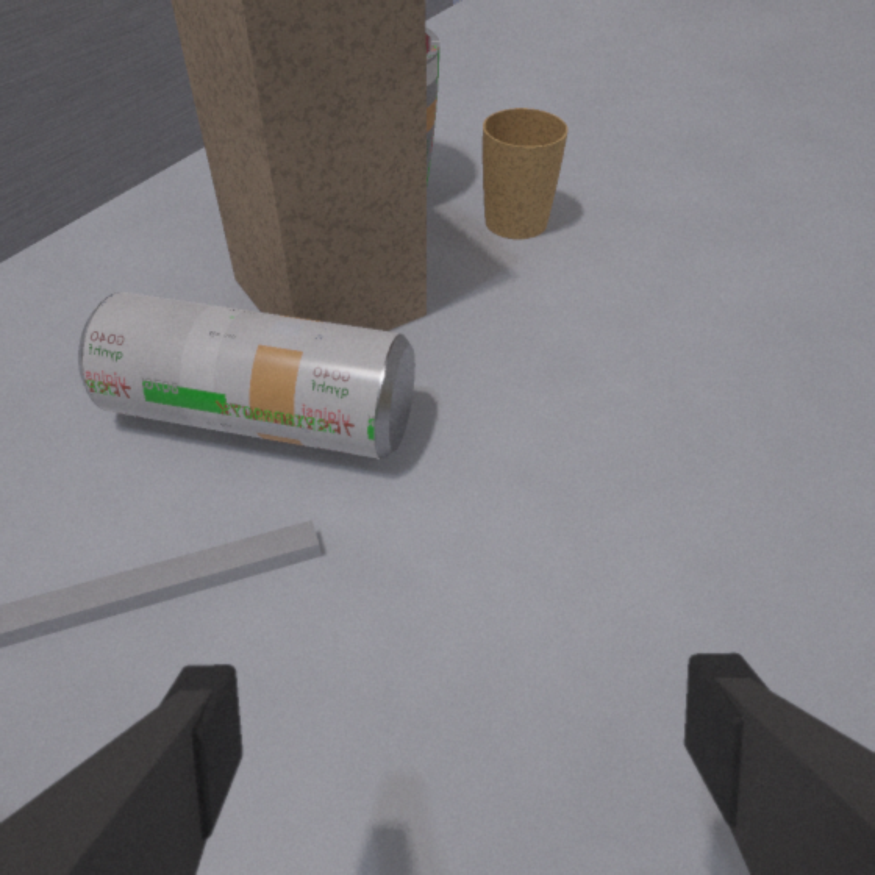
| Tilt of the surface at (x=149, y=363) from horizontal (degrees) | 49 deg |
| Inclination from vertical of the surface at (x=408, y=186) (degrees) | 0 deg |
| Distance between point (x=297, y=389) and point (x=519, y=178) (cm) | 20 centimetres |
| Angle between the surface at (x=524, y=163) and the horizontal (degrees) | 87 deg |
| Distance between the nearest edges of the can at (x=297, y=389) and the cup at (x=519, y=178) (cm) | 14 centimetres |
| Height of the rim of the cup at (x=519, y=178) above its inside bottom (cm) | 6 centimetres |
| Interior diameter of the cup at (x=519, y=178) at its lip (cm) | 4 centimetres |
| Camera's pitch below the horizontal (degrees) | 48 deg |
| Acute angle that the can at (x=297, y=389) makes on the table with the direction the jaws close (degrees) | 13 deg |
